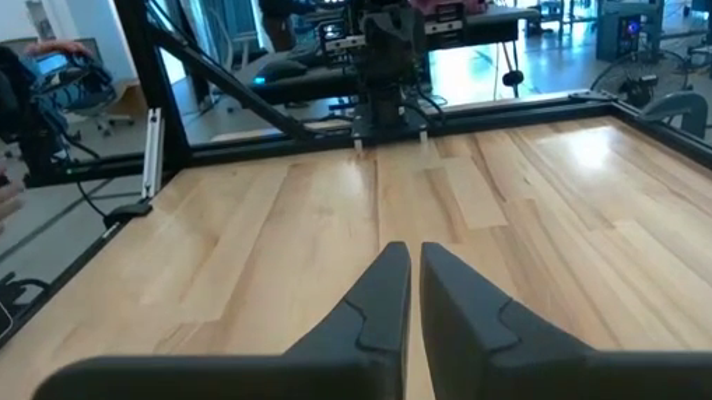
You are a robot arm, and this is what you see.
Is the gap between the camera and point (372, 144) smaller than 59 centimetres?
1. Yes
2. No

2. No

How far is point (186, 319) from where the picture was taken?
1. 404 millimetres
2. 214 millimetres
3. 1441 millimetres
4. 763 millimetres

1. 404 millimetres

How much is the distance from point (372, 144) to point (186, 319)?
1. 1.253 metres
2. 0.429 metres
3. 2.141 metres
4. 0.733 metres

2. 0.429 metres

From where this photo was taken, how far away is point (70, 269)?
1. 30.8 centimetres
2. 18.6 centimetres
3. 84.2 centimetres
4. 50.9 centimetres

4. 50.9 centimetres

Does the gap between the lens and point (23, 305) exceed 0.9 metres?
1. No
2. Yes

1. No

